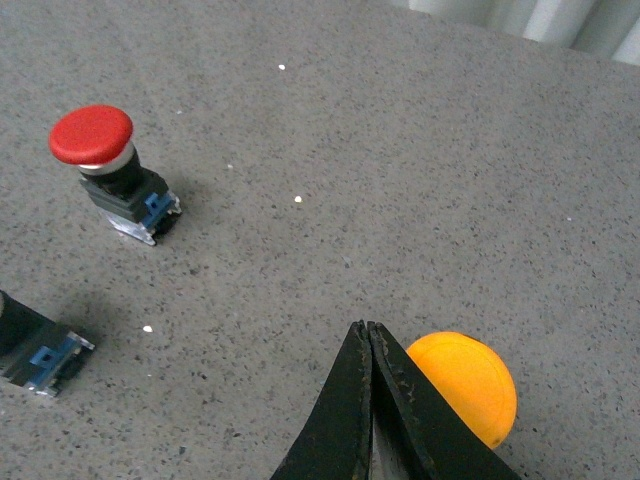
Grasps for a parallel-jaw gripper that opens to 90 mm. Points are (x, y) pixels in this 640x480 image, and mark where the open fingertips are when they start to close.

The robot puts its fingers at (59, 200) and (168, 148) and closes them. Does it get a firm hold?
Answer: Yes

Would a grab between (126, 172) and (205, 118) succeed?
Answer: No

